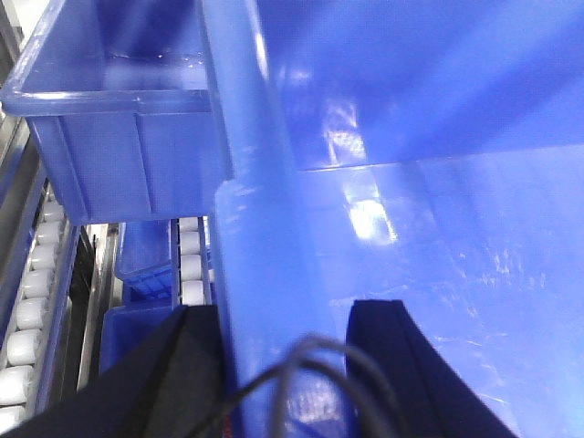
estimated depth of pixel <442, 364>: 8.2 cm
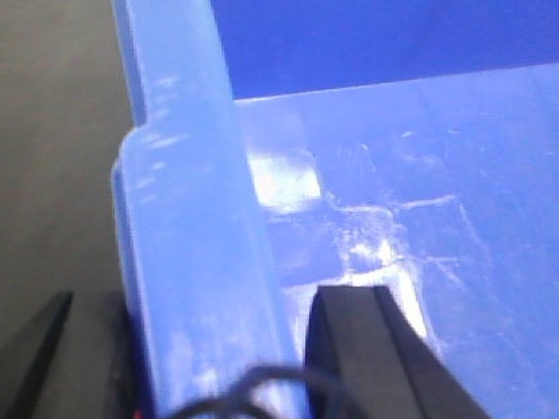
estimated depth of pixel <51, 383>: 8.5 cm
